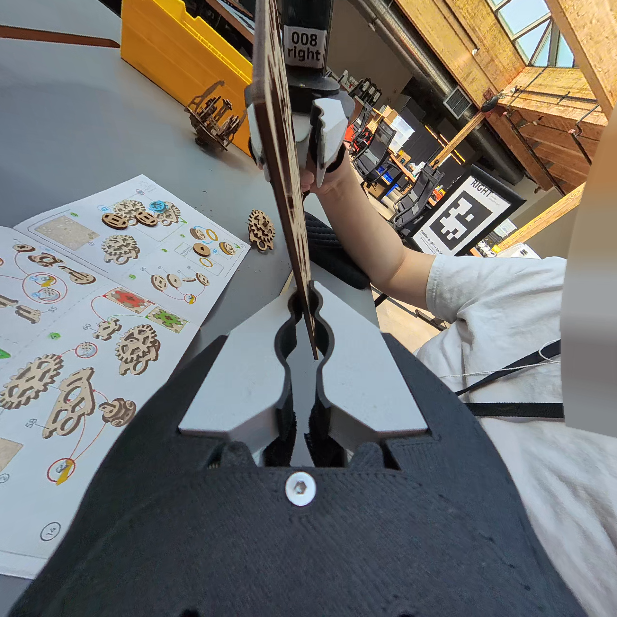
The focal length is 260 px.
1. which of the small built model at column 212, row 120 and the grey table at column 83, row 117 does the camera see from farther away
the small built model
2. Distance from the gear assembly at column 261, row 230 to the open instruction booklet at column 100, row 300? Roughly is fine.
22 cm
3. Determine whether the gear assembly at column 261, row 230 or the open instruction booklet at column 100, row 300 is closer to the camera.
the open instruction booklet
